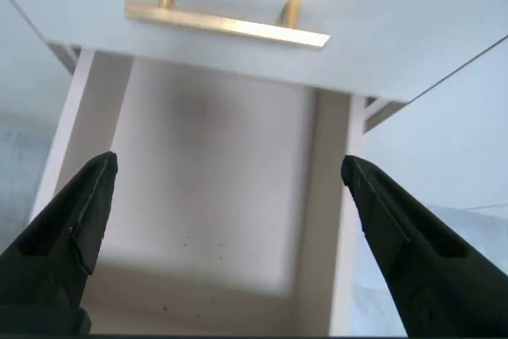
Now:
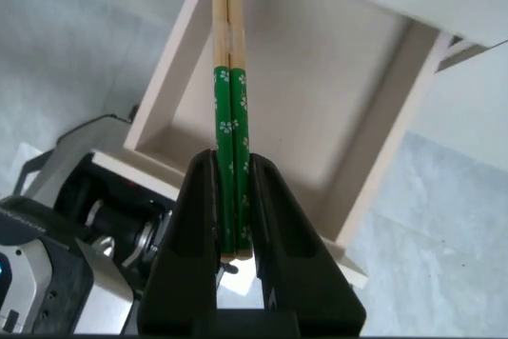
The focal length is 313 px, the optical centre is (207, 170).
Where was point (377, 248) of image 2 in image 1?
[368, 328]
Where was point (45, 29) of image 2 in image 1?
out of view
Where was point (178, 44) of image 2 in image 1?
[59, 168]
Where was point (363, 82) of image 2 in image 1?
[293, 159]
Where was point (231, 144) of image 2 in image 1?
moved
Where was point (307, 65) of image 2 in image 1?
[228, 154]
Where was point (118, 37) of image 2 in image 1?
[27, 161]
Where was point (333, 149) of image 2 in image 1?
[284, 241]
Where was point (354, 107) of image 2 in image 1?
[291, 187]
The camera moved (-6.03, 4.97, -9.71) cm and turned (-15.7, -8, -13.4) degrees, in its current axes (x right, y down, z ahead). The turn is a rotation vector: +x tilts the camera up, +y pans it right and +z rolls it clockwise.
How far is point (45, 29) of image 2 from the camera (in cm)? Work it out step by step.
In image 1: out of view, so can't triangulate
Depth by eye ≈ 105.5 cm
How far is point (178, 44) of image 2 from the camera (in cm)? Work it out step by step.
In image 1: (59, 168)
Lens distortion: small
Corrected for the turn = (59, 168) rotated by (15.7, 8, 13.4) degrees = (117, 53)
Parallax in x = 117 - 178 = -61 px
Pixels from centre = 117 - 207 = -90 px
Depth = (focal length × move right - pixels from centre × move ahead) / parallax = (313 × (-6.03) - (-90) × (-9.71)) / (-61) = (-1887.39 - 873.9) / (-61) = -2761.29 / (-61) = 45.3 cm
